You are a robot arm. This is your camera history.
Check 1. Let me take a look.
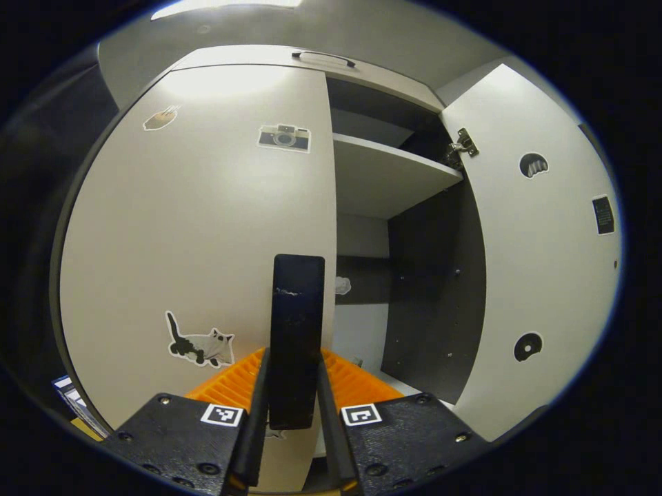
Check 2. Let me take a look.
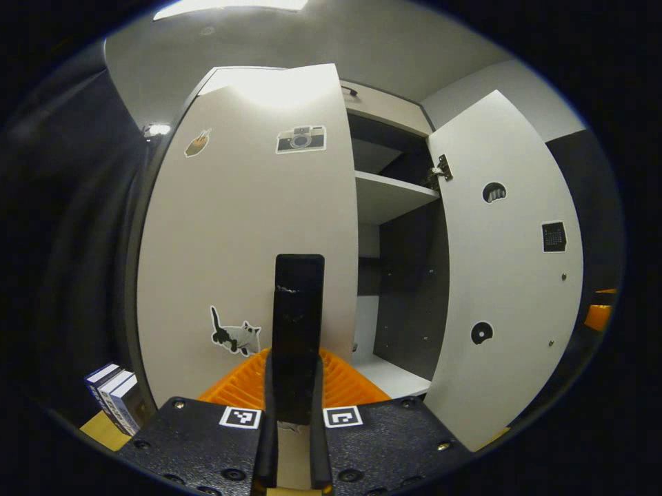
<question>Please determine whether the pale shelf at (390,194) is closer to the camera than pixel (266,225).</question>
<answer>no</answer>
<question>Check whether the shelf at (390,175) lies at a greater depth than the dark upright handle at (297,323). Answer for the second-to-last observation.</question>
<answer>yes</answer>
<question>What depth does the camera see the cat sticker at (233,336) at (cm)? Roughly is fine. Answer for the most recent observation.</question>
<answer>18 centimetres</answer>
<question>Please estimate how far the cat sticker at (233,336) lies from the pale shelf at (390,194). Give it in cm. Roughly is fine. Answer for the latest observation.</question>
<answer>39 centimetres</answer>
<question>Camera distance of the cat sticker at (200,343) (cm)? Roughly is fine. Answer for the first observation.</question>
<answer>12 centimetres</answer>
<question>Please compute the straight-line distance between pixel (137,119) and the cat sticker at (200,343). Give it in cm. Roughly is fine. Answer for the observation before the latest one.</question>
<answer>27 centimetres</answer>
